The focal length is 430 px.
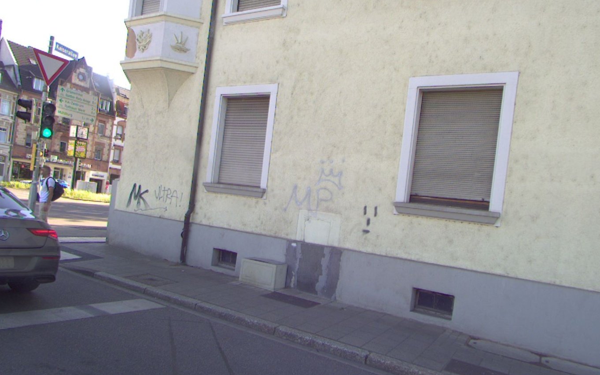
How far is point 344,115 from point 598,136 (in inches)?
141

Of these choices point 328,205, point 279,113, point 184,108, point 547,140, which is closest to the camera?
point 547,140

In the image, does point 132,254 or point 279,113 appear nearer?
point 279,113

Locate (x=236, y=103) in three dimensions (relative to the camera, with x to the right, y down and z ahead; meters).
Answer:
(-1.30, -1.64, 8.94)

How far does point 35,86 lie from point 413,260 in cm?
6886

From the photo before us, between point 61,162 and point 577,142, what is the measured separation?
62958 millimetres

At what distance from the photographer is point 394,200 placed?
6.92m

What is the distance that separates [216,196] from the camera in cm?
875

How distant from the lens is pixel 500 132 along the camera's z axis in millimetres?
6243

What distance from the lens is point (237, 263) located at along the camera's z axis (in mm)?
8207

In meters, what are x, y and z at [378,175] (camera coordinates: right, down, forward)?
(1.26, -0.18, 7.09)

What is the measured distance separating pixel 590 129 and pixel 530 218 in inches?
51.0

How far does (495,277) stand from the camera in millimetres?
6006

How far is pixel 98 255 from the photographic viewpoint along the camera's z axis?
29.4 feet

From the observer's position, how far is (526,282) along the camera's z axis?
581 centimetres

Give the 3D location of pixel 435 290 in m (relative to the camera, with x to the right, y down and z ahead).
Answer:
(1.99, 1.46, 6.36)

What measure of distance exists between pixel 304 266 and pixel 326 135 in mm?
2212

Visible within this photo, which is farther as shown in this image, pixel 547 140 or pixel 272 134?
pixel 272 134

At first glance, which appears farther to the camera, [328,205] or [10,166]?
[10,166]

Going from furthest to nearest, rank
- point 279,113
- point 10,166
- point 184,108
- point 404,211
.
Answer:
point 10,166, point 184,108, point 279,113, point 404,211

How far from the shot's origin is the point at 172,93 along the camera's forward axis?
31.4 feet

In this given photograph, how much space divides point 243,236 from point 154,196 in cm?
270

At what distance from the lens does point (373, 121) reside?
7164 mm
